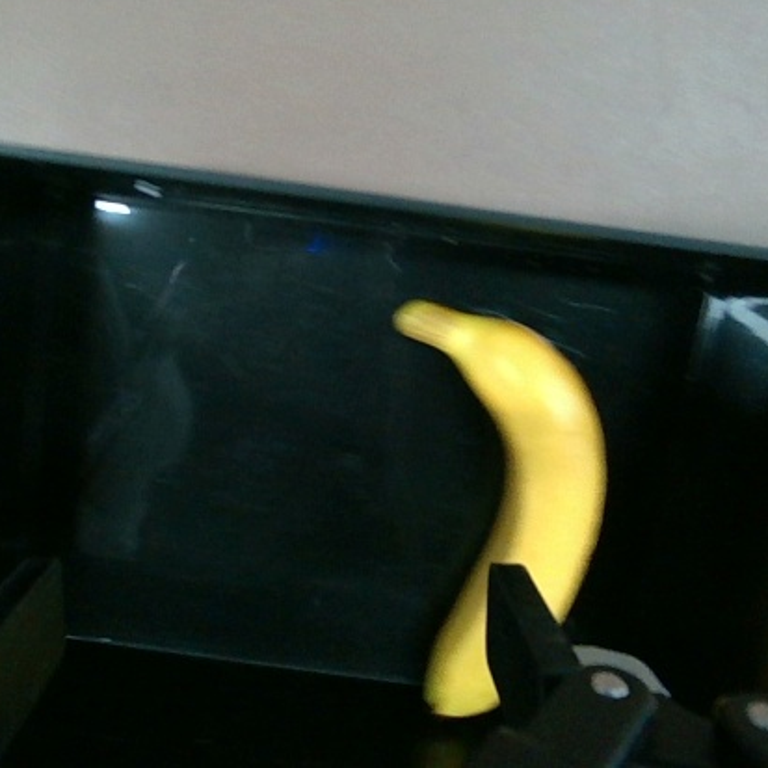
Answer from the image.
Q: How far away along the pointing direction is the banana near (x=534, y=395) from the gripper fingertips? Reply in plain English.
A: The banana near (x=534, y=395) lies ahead of the gripper tips, along the gripper axis, by 132 millimeters.
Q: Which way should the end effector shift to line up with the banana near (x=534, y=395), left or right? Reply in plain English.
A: Horizontally, the banana near (x=534, y=395) is offset from the gripper to the right.
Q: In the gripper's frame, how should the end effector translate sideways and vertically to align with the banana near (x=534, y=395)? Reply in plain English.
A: To center the banana near (x=534, y=395) on the tool axis, the gripper moves 97 millimeters right and 24 millimeters up.
